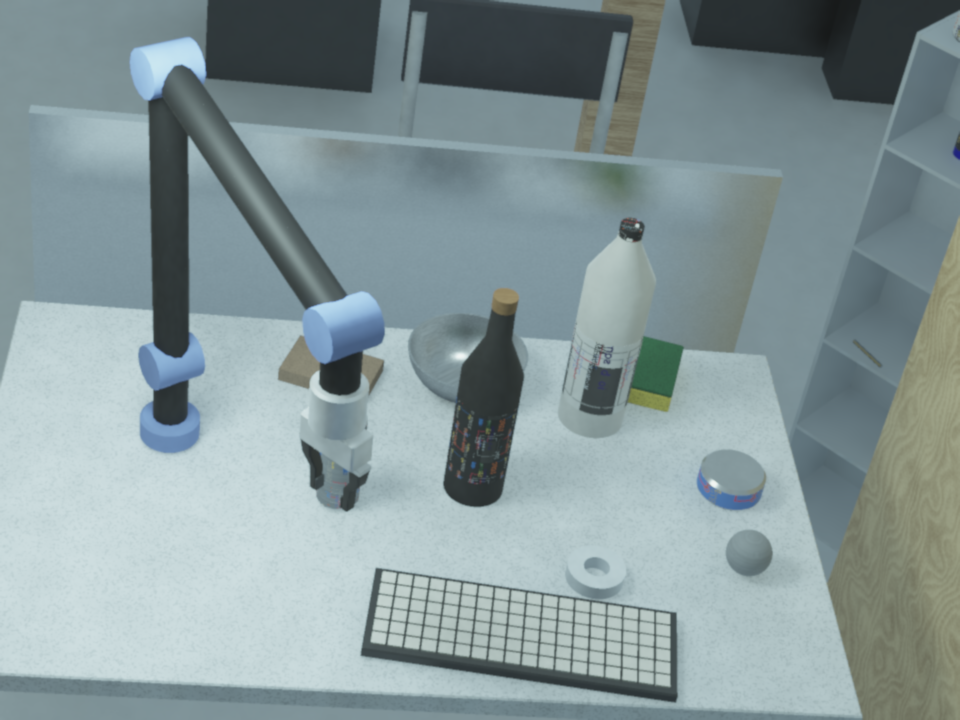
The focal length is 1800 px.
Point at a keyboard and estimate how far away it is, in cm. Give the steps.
Pixel: (522, 635)
Edge pixels: (368, 611), (676, 657)
Size in the image = sqrt((676 - 368)**2 + (657 - 611)**2) = 311 px
True size ~ 35.5 cm
Depth = focal length * true size / size in the image = 1800 * 35.5 / 311 = 205.5 cm
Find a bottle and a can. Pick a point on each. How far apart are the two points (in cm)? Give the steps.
Bottle: at (608, 335), depth ~ 224.4 cm
Can: at (731, 479), depth ~ 227.0 cm
Difference in the image plane ~ 24.0 cm
Depth difference = 227.0 - 224.4 = 2.6 cm
Distance = sqrt(difference in the image plane**2 + depth difference**2) = sqrt(24.0**2 + 2.6**2) = 24.1 cm
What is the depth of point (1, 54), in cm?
459.0
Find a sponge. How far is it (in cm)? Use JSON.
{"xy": [655, 374], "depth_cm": 242.0}
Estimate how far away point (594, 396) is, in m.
2.31
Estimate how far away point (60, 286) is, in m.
2.62
